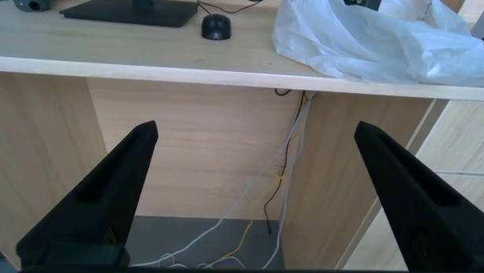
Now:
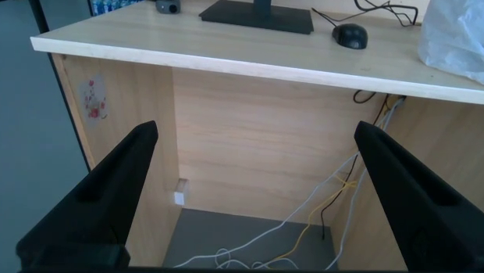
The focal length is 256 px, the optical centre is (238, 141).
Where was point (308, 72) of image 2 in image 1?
[132, 66]
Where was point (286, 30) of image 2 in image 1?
[153, 24]
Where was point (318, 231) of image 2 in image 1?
[264, 226]
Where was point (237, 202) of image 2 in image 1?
[181, 204]
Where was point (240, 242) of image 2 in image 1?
[185, 244]
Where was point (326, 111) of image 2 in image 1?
[250, 106]
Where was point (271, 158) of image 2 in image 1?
[205, 156]
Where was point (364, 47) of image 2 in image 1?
[227, 37]
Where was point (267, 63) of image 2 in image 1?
[89, 59]
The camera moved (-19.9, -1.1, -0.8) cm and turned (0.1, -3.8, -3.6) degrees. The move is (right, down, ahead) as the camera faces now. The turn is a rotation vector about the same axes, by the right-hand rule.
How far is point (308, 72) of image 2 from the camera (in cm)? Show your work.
Same point in image 1: (132, 66)
Lens distortion: small
Without the rotation = (132, 66) rotated by (-0.1, 3.8, 3.6) degrees = (156, 62)
Parallax in x = 156 − 308 = -152 px
Pixels from centre = 156 − 238 = -82 px
Depth = (focal length × move right − pixels from centre × move ahead) / parallax = (256 × (-19.9) − (-82) × (-0.8)) / (-152) = (-5094.4 − 65.6) / (-152) = -5160 / (-152) = 33.9 cm
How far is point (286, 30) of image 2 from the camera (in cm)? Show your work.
Same point in image 1: (153, 24)
Lens distortion: small
Without the rotation = (153, 24) rotated by (-0.1, 3.8, 3.6) degrees = (179, 22)
Parallax in x = 179 − 286 = -107 px
Pixels from centre = 179 − 238 = -59 px
Depth = (focal length × move right − pixels from centre × move ahead) / parallax = (256 × (-19.9) − (-59) × (-0.8)) / (-107) = (-5094.4 − 47.2) / (-107) = -5141.6 / (-107) = 48.1 cm
